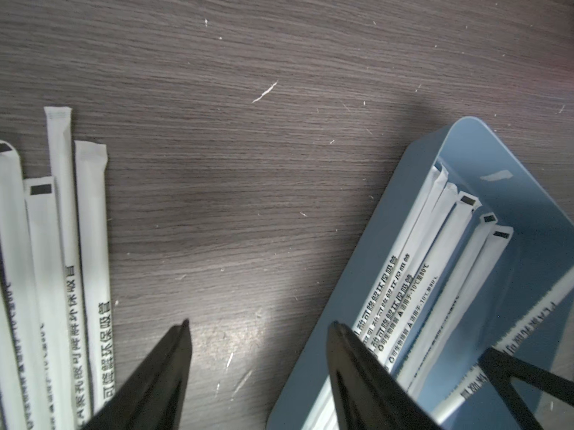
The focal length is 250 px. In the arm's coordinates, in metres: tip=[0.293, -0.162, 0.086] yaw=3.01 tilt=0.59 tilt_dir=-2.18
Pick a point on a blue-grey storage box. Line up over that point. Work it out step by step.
Blue-grey storage box: at (544, 249)
Spot straight below the gripper: (220, 289)
Gap right in the picture ≈ 0.292 m
Gap up in the picture ≈ 0.014 m
Picture right, in the arm's axes = (cos(yaw), sin(yaw)) = (cos(3.01), sin(3.01)) = (-0.991, 0.131)
Picture up, in the arm's axes = (-sin(yaw), cos(yaw)) = (-0.131, -0.991)
Move = gap right · picture right + gap up · picture up = 0.292 · (-0.991, 0.131) + 0.014 · (-0.131, -0.991) = (-0.291, 0.024) m
New position = tip + move = (0.293, -0.162) + (-0.291, 0.024) = (0.002, -0.138) m
Length of the move = √((-0.291)² + 0.024²) = 0.292 m
Lined up already (within 0.02 m)? 0.292 ≥ 0.02, so no
